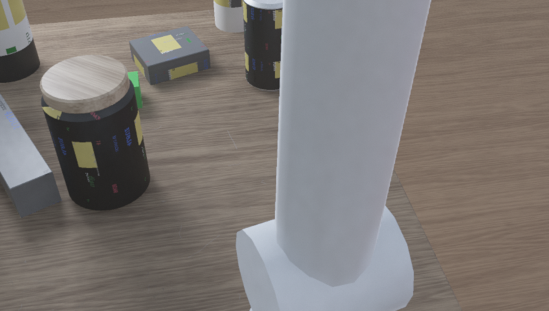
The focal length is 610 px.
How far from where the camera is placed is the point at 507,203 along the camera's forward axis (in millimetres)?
1589

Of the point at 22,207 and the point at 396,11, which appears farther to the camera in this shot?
the point at 22,207

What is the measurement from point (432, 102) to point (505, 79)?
0.299 meters

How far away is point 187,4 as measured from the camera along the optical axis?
2436 millimetres

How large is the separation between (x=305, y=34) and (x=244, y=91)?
522mm

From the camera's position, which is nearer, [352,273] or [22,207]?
[352,273]

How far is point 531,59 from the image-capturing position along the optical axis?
2.122m

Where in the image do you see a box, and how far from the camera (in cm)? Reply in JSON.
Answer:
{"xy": [169, 55], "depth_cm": 79.4}

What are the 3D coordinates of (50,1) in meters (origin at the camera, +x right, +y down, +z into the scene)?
(-0.903, -0.619, 2.459)

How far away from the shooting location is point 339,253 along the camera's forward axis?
1.180ft

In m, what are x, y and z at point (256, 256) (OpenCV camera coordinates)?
(-0.011, 0.064, 0.391)

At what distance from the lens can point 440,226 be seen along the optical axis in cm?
152.7

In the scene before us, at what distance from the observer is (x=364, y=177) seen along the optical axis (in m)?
0.319

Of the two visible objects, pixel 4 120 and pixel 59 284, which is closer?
pixel 59 284

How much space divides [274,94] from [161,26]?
0.808 feet

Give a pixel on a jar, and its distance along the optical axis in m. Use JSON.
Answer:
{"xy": [96, 131], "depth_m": 0.551}

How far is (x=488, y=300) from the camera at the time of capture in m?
1.358

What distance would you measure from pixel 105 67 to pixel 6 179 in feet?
0.494

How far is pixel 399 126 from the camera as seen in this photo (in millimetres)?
308
